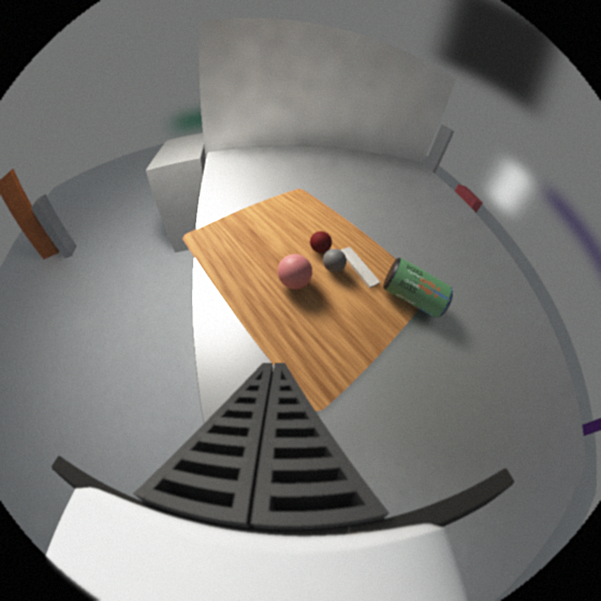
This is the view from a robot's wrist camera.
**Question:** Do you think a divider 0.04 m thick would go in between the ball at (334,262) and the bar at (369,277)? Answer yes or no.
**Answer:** No.

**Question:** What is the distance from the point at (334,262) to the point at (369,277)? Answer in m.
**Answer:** 0.08

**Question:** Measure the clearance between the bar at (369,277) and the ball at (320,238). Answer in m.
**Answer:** 0.02

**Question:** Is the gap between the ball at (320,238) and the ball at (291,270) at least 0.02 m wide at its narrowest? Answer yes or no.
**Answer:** Yes.

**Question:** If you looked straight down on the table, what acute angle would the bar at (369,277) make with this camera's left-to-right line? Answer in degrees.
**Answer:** 60

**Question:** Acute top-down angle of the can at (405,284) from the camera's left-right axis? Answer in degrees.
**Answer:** 28

